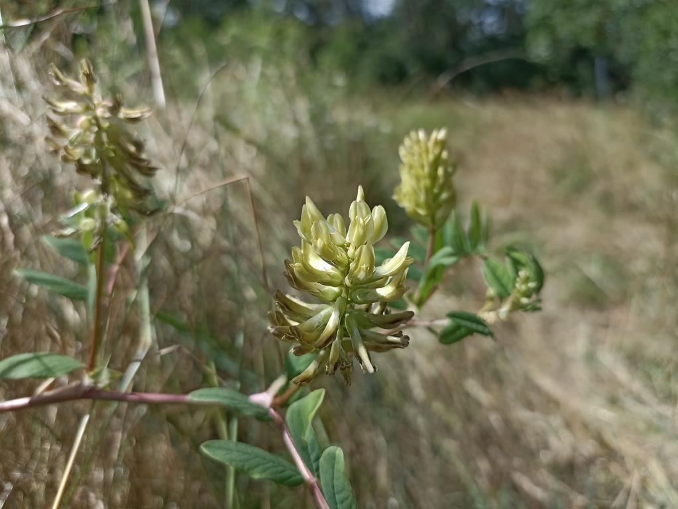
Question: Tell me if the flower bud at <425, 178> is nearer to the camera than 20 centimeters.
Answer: No

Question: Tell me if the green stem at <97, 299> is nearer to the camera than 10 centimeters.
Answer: No

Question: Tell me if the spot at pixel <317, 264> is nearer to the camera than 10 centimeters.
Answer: No

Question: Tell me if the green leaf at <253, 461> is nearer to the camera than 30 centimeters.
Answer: Yes

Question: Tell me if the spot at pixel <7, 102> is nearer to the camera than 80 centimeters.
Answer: Yes

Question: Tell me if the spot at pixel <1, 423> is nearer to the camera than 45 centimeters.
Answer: Yes

